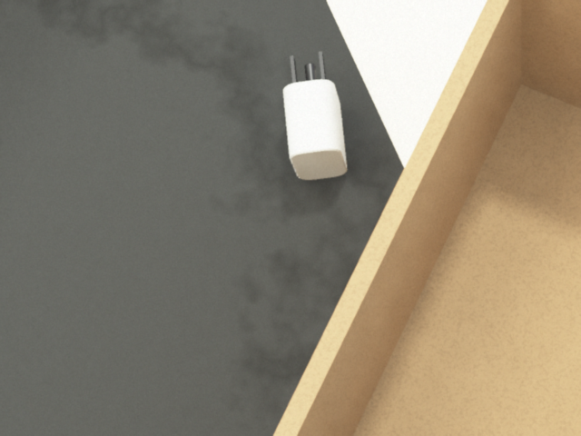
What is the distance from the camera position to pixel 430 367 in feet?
2.326

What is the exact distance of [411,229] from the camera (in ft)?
2.079

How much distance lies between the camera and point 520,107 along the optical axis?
736 mm

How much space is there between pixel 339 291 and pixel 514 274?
0.250 ft

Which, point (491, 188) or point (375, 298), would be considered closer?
point (375, 298)

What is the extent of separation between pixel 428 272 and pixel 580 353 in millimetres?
73

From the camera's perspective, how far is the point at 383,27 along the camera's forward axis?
76.0cm

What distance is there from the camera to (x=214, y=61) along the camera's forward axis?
2.509 ft

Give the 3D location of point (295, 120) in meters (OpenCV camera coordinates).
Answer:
(0.002, -0.042, 0.711)

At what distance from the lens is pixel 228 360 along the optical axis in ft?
2.377

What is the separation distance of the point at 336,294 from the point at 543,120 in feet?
0.391

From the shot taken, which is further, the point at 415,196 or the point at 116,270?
the point at 116,270

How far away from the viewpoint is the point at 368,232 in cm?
73.2

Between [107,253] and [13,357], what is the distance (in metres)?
0.062

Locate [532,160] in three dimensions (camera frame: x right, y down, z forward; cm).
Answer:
(10.6, -2.5, 72.9)

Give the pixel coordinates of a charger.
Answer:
[314, 124]

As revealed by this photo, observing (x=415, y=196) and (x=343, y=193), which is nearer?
(x=415, y=196)

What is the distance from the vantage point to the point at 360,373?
66.0 cm
